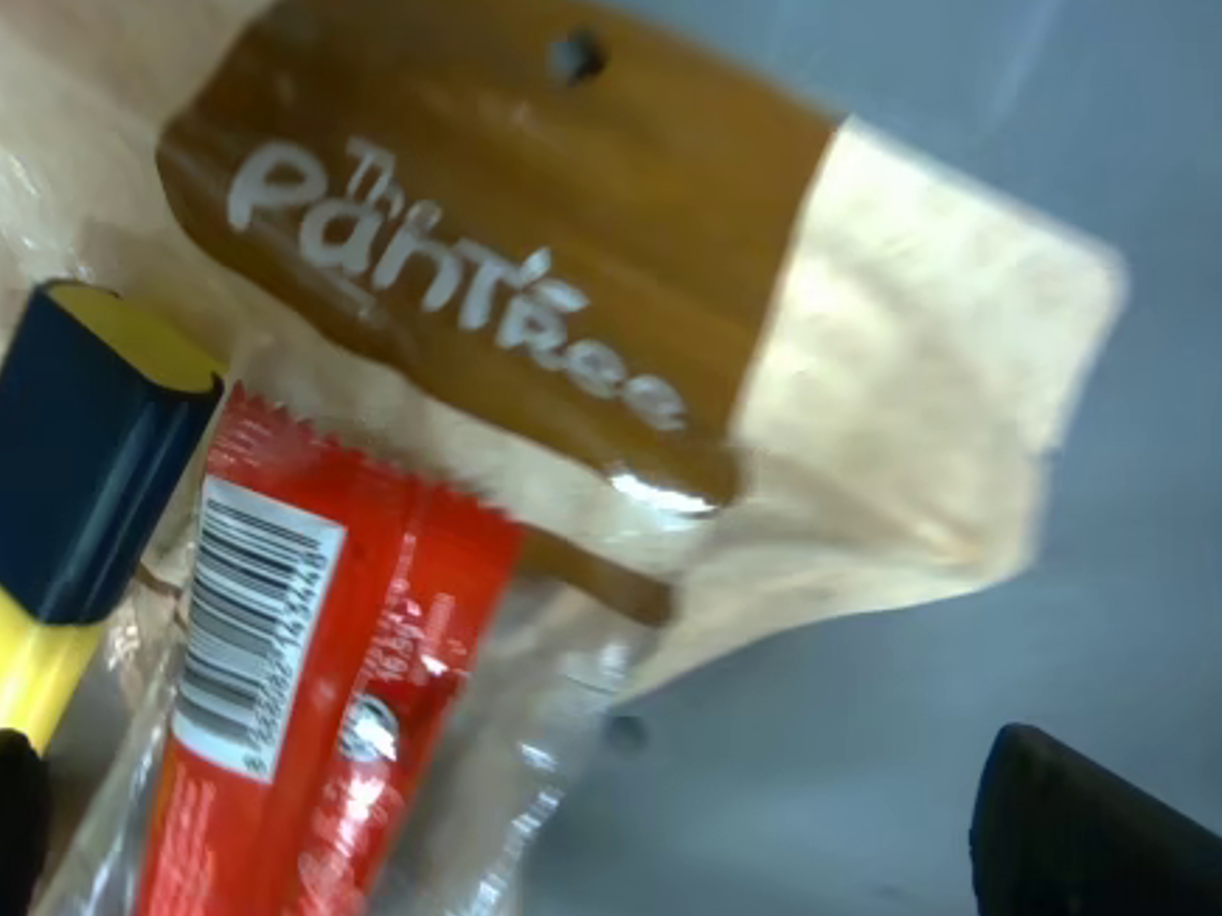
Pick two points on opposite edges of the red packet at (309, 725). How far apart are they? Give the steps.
True size ≈ 2.9 cm
Endpoints: (182, 673), (424, 773)
Size in pixels = sqrt((424 - 182)^2 + (773 - 673)^2) = 262 px
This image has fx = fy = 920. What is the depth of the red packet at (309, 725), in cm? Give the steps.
Depth = focal length * true size / size in pixels = 920 * 2.9 / 262 = 10.2 cm
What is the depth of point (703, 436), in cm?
9.8
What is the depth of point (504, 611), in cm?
10.0
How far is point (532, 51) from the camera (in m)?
0.110
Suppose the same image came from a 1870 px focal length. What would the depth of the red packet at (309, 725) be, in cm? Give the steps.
Depth = focal length * true size / size in pixels = 1870 * 2.9 / 262 = 20.7 cm
